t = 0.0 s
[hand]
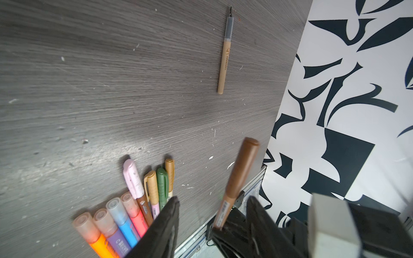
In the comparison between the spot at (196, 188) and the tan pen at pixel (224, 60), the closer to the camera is the tan pen at pixel (224, 60).
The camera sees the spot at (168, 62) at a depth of 181 mm.
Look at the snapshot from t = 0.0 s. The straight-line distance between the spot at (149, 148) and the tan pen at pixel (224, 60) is 173 mm.
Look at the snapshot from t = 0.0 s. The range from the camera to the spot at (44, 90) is 114 mm.
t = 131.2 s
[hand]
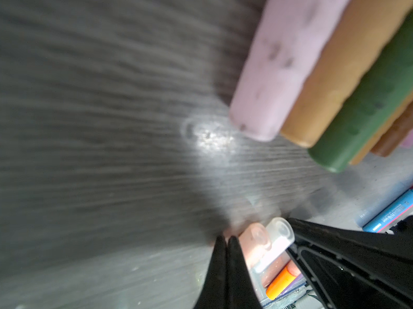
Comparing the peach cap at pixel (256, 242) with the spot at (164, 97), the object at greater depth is the peach cap at pixel (256, 242).
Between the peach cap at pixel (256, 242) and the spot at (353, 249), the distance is 56 mm.
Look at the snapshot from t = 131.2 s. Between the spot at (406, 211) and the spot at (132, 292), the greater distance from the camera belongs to the spot at (406, 211).
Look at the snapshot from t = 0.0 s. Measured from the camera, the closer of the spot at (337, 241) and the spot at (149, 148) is the spot at (337, 241).
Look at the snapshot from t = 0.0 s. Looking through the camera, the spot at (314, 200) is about 107 mm away.
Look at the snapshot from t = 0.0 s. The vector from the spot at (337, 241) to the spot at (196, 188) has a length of 272 mm.
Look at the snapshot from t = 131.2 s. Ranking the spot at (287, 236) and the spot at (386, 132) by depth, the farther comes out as the spot at (287, 236).
